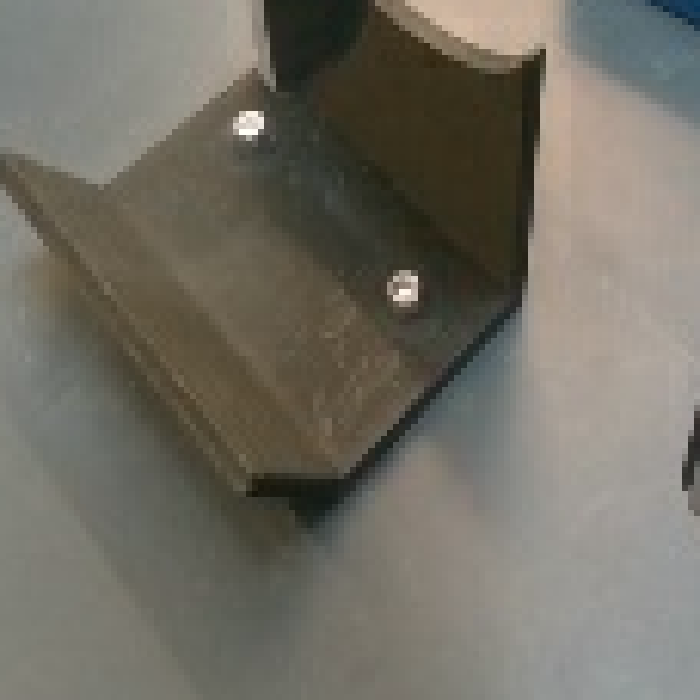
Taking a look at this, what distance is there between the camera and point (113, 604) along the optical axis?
263 millimetres

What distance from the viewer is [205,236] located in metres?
0.31

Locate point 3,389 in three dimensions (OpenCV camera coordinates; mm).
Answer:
(-103, 9, 300)

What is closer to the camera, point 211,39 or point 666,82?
point 666,82

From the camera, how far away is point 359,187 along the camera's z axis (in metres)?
0.32

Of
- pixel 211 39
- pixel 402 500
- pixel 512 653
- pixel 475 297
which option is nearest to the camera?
pixel 512 653

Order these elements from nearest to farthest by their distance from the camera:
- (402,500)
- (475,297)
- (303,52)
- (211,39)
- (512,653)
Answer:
(303,52) → (512,653) → (402,500) → (475,297) → (211,39)

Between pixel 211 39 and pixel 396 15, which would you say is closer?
pixel 396 15

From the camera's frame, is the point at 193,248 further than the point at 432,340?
Yes

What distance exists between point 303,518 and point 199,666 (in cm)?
4.1

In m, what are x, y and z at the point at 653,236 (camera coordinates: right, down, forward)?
(0.101, -0.028, 0.310)

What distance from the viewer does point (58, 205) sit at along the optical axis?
0.29m

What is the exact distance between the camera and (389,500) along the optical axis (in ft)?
0.89

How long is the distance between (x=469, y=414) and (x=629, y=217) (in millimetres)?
82

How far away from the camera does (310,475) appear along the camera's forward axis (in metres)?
0.26

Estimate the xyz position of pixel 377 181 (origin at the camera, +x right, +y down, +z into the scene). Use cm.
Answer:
(1.0, -4.2, 31.9)

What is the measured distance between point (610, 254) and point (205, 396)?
138 mm

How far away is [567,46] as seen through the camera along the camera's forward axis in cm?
35.6

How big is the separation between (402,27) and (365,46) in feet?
0.07

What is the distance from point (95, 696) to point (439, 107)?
0.503ft

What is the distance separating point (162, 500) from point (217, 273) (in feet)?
0.19

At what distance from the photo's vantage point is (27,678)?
0.837 feet

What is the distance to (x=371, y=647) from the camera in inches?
9.88
